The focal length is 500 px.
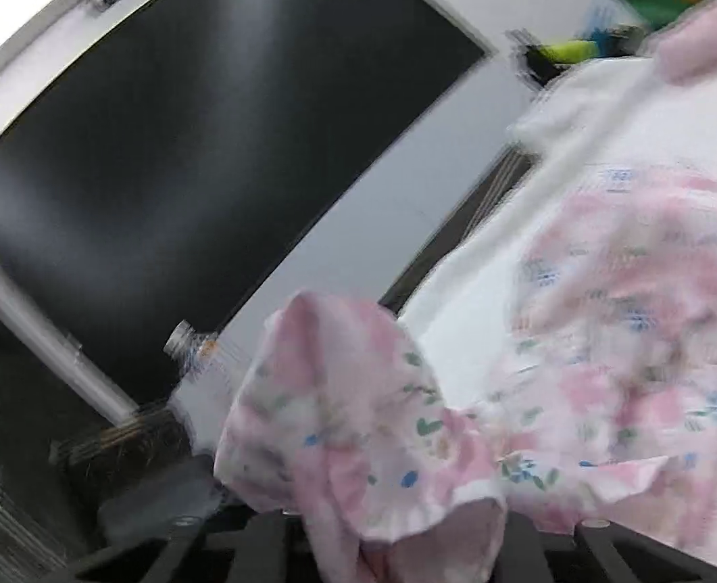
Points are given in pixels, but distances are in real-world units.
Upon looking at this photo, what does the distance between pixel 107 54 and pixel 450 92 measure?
5.276 ft

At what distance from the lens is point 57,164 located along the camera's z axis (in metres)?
1.81

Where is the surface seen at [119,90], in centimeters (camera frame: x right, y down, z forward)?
(-103.2, -90.1, 191.3)

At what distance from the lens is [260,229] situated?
2.01 meters

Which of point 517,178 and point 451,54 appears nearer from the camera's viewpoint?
point 517,178

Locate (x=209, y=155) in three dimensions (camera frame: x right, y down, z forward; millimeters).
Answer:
(-611, -573, 1989)

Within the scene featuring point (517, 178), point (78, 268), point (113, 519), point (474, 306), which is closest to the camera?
point (113, 519)

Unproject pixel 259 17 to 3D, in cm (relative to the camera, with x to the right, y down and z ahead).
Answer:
(-47.6, -130.1, 211.5)

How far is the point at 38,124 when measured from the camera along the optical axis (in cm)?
180.2

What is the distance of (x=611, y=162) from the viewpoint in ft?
1.23

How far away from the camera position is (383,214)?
2160 mm

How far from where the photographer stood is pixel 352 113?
217.5 cm

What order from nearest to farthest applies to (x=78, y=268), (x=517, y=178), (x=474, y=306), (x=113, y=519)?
(x=113, y=519), (x=474, y=306), (x=517, y=178), (x=78, y=268)

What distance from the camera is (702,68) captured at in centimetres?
33.2

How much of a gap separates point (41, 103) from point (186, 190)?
2.766 feet

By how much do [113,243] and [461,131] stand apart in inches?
63.67

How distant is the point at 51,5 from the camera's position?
183.7cm

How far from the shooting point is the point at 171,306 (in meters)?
1.89

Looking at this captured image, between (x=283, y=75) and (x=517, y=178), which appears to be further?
(x=283, y=75)

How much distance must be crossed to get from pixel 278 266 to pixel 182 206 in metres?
0.47

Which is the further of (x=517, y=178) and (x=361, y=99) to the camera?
(x=361, y=99)

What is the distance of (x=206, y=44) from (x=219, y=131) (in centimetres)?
46.4

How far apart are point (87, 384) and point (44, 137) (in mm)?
1064
